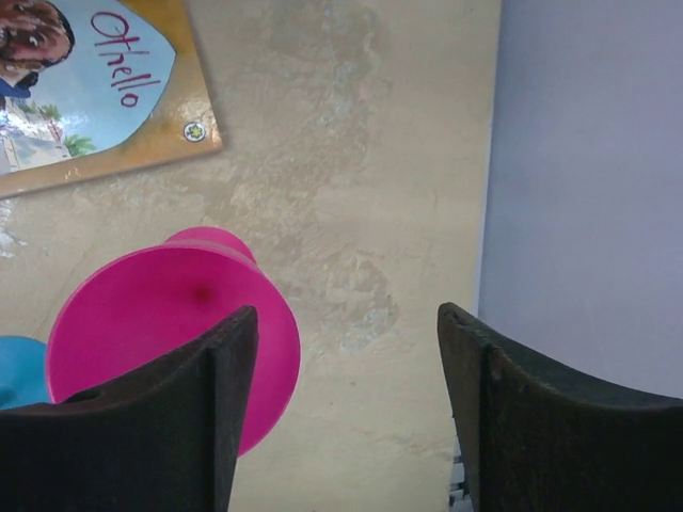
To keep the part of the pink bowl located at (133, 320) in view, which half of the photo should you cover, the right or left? right
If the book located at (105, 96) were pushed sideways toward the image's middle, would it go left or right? right
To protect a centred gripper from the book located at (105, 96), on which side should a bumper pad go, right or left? left
